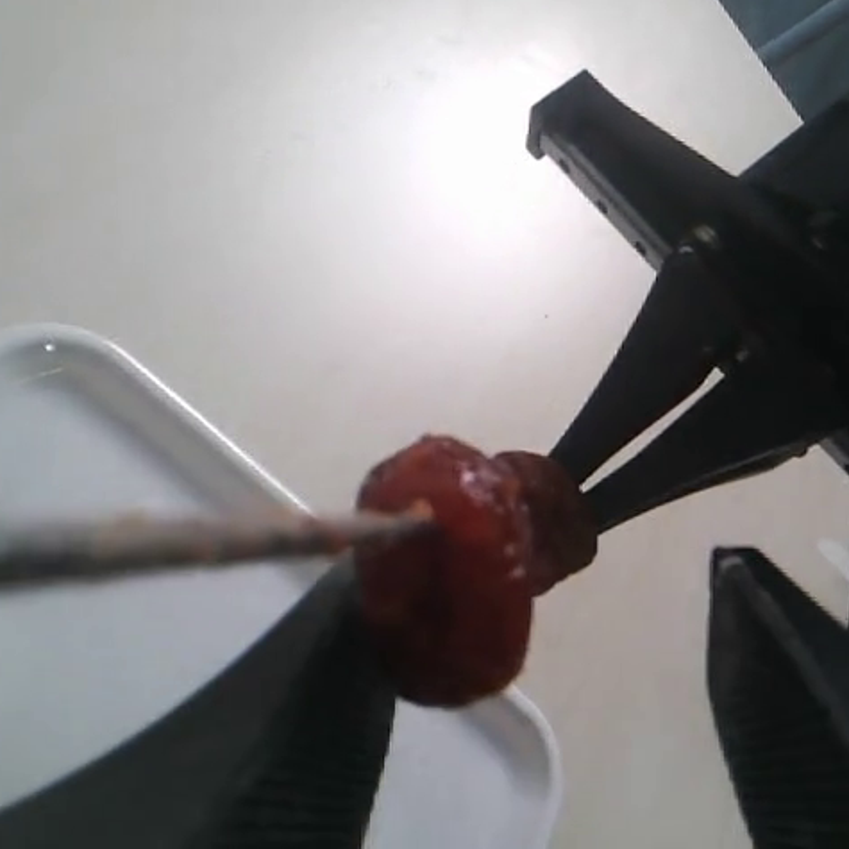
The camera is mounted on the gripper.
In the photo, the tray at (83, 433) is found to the left of the gripper.
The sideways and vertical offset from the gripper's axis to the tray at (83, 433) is 0.145 meters to the left and 0.041 meters down.
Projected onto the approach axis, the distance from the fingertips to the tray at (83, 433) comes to 0.152 meters.
